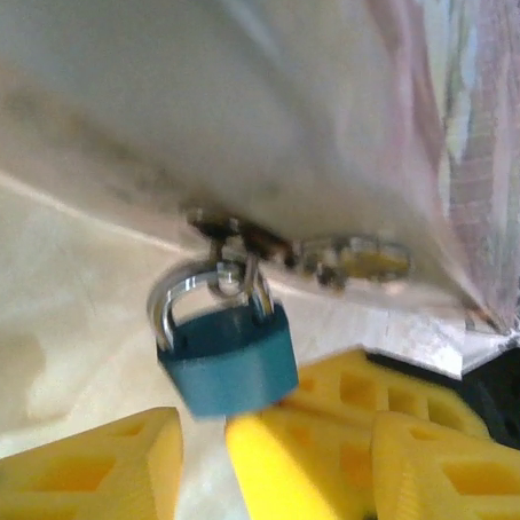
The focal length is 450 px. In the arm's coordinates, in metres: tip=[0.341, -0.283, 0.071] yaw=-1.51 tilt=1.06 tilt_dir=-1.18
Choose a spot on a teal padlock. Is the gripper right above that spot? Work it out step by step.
Teal padlock: at (228, 361)
Going straight down, the gripper lands at: (106, 378)
Gap right in the image ≈ -0.010 m (measured parallel to the ground, though from here the point appears right of the landing spot)
Gap up in the image ≈ 0.019 m
Image right, in the arm's axes = (cos(yaw), sin(yaw)) = (cos(-1.51), sin(-1.51)) = (0.061, -0.998)
Image up, in the arm's axes = (-sin(yaw), cos(yaw)) = (0.998, 0.061)
Move = gap right · image right + gap up · image up = -0.010 · (0.061, -0.998) + 0.019 · (0.998, 0.061) = (0.018, 0.011) m
Target = tip + move = (0.341, -0.283) + (0.018, 0.011) = (0.359, -0.272) m
Length of the move = √(0.018² + 0.011²) = 0.021 m
Lined up (within 0.02 m)? 0.021 ≥ 0.02, so no
